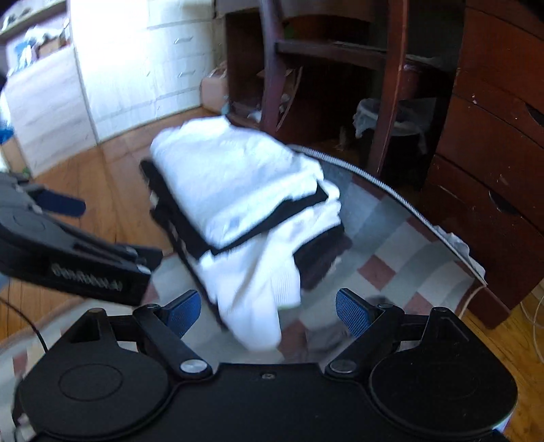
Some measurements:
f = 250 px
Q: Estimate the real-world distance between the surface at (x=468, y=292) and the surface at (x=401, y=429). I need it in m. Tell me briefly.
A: About 0.579 meters.
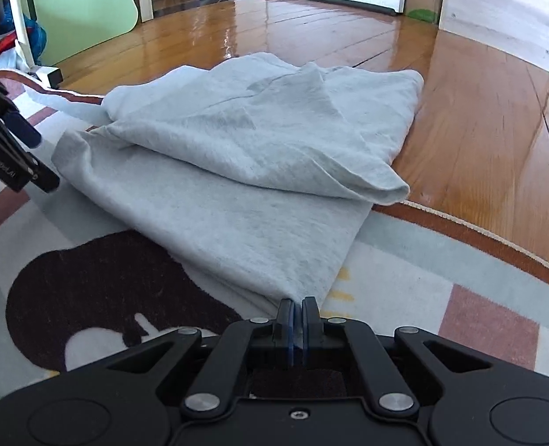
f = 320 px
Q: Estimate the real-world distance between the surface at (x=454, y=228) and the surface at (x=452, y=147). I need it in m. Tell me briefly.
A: About 0.126 meters.
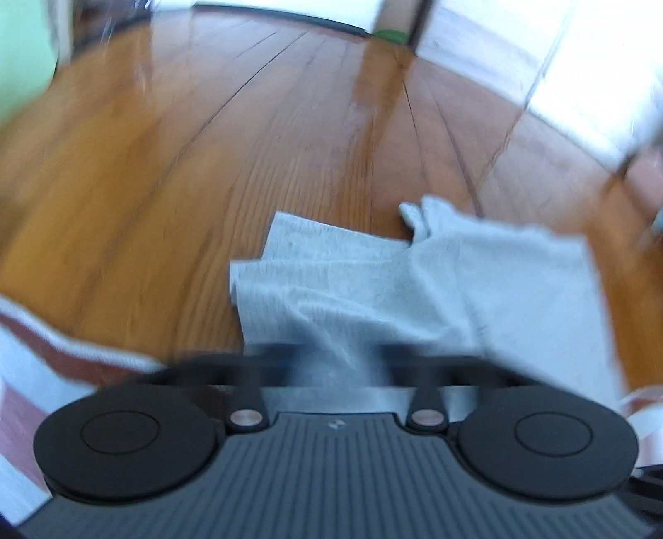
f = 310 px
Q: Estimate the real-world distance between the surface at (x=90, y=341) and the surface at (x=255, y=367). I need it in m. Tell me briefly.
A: About 0.156 meters.
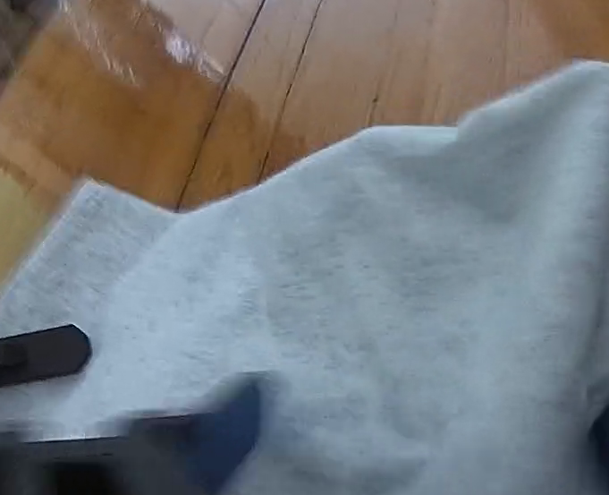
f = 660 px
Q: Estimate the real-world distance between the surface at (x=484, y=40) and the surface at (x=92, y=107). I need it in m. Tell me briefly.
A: About 0.415 meters.
